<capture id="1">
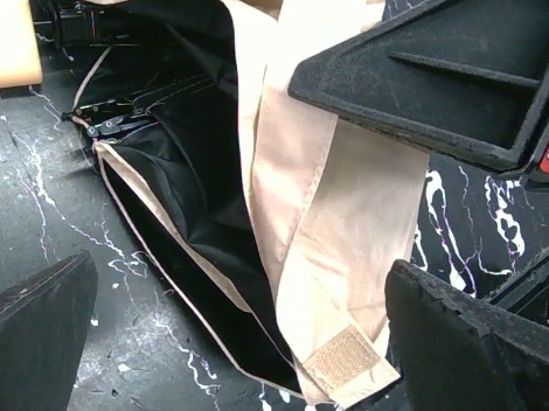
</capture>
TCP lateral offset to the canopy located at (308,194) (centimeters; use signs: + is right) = 2.6
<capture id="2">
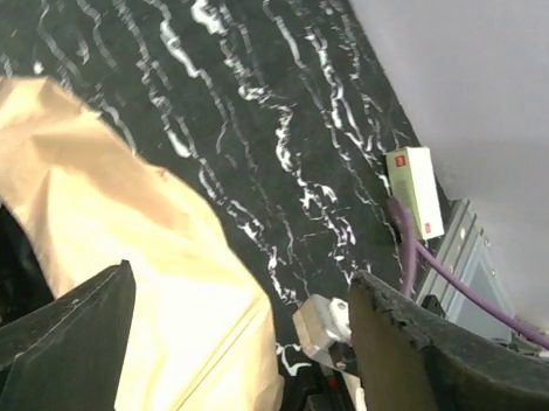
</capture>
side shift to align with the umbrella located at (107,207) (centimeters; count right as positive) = -6.9
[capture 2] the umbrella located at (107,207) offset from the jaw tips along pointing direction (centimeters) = 8.8
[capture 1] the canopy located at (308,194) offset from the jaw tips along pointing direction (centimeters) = 4.4
